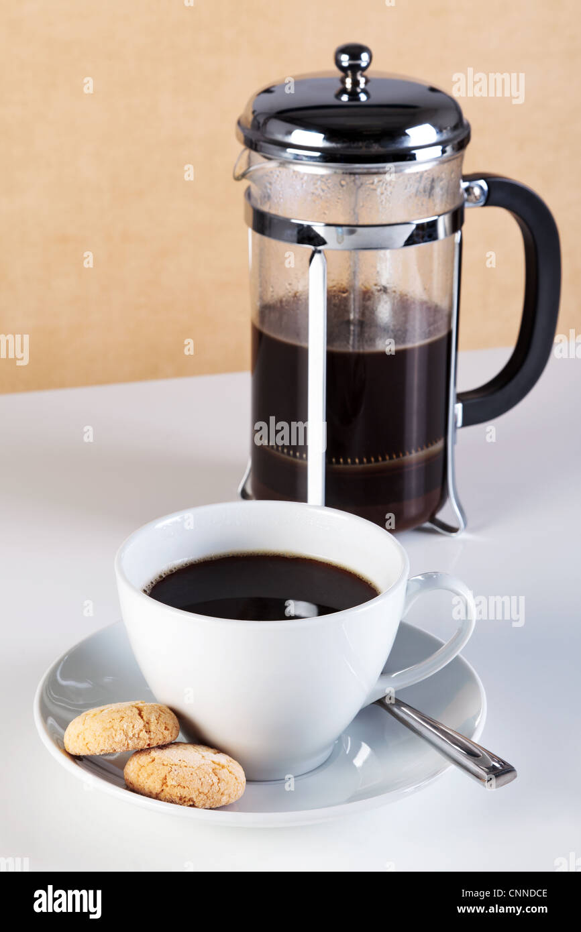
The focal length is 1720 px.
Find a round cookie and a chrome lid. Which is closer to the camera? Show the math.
Round cookie: pixel (186, 776), depth ≈ 57.8 cm
Chrome lid: pixel (353, 116), depth ≈ 74.7 cm
Depths: 57.8 < 74.7
Closer: round cookie
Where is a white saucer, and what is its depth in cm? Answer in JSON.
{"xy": [273, 804], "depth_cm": 59.2}
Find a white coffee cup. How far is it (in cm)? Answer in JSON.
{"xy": [286, 658], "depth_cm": 58.2}
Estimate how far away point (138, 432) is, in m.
0.952
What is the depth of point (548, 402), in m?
1.001
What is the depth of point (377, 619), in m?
0.598
